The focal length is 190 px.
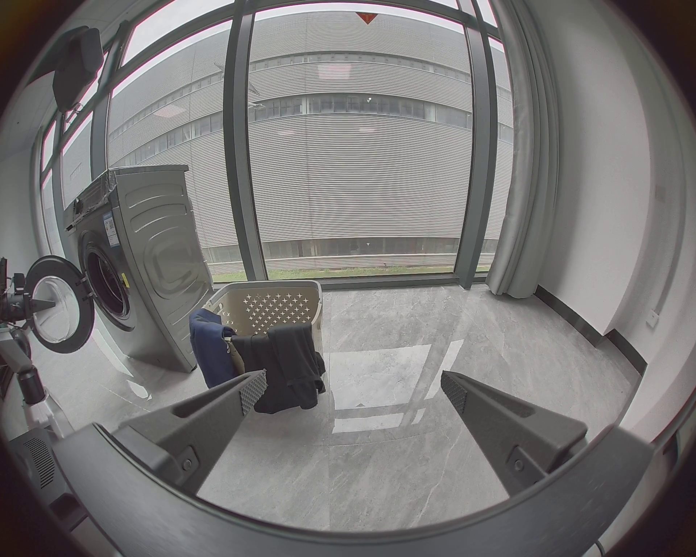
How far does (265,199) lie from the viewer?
106.8 centimetres

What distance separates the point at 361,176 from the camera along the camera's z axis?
3.459ft

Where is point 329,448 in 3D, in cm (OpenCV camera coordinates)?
(-5.8, 52.1, 44.9)

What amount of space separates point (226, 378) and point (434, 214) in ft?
4.635

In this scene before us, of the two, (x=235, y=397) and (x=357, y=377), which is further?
(x=357, y=377)

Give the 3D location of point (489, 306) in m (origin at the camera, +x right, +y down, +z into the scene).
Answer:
(0.952, 0.192, 1.083)

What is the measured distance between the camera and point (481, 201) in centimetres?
101.1

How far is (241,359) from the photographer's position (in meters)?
0.438

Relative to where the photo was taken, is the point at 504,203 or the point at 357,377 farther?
the point at 504,203

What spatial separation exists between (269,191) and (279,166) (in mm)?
164

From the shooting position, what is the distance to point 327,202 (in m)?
1.116

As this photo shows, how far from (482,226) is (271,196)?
54.44 inches

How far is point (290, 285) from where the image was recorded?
0.660 meters

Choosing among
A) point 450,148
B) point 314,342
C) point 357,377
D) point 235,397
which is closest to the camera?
point 235,397

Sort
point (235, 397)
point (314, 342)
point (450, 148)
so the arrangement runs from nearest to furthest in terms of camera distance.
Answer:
point (235, 397) → point (314, 342) → point (450, 148)

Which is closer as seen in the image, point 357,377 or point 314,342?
point 314,342

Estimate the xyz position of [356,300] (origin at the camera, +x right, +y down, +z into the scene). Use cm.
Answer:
(5.1, 14.2, 119.9)

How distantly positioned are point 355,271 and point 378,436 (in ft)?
3.390

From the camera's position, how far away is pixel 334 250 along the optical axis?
127.2 cm

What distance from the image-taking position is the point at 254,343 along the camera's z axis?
436 millimetres

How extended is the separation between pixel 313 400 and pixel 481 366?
0.734 meters

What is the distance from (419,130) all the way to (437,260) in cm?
92.1

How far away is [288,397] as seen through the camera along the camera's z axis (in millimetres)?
487
